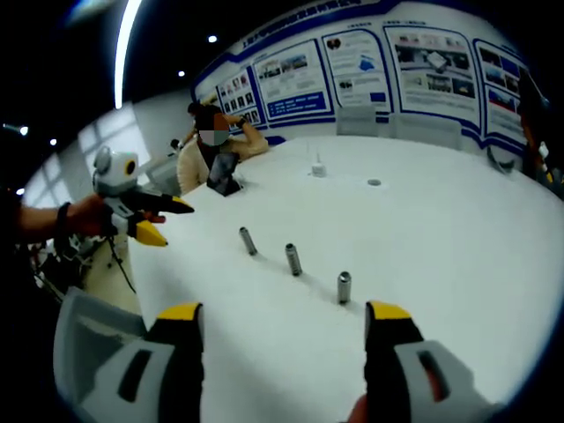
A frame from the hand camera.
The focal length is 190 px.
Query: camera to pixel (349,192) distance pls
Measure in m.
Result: About 0.43 metres
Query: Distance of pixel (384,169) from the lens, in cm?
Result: About 50 centimetres
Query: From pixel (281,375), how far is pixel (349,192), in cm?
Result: About 40 centimetres
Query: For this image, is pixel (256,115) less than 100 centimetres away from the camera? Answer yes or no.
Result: No
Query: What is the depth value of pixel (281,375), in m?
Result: About 0.15 metres
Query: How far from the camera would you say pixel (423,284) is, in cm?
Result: About 19 centimetres
